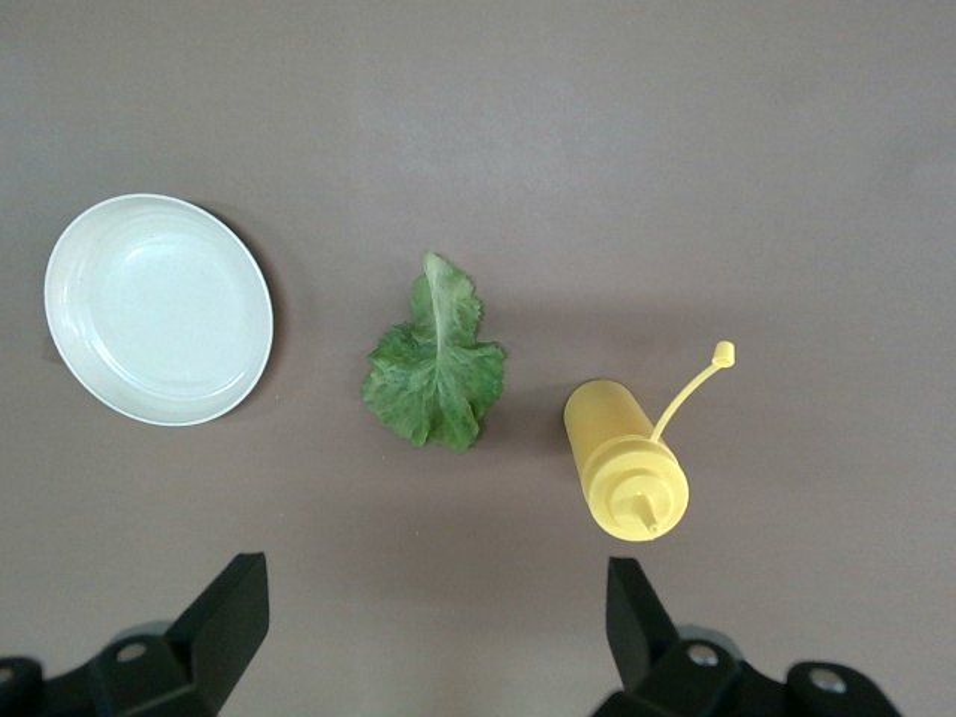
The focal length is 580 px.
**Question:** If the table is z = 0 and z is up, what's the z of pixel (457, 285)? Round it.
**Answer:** approximately 2 centimeters

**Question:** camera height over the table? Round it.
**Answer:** approximately 49 centimeters

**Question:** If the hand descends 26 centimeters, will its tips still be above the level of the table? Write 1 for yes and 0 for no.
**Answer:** 1

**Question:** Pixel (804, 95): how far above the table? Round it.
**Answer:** approximately 0 centimeters

